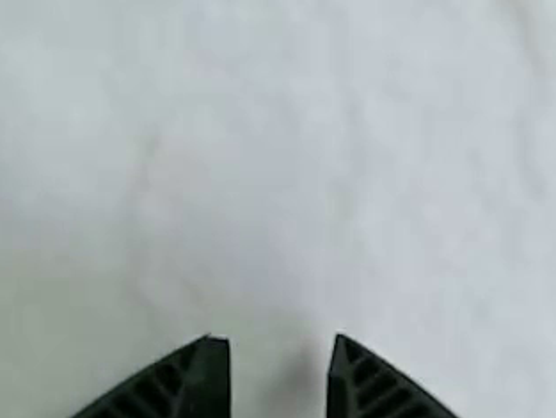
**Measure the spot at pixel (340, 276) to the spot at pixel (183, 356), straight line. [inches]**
1.2 inches

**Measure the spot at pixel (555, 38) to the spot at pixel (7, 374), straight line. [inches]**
4.3 inches

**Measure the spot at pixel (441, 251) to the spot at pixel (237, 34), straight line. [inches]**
2.0 inches

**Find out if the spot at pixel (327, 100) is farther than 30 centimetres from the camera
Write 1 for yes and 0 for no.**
0

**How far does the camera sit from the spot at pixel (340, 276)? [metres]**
0.136 metres

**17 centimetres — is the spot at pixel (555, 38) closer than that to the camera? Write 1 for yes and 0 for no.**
1

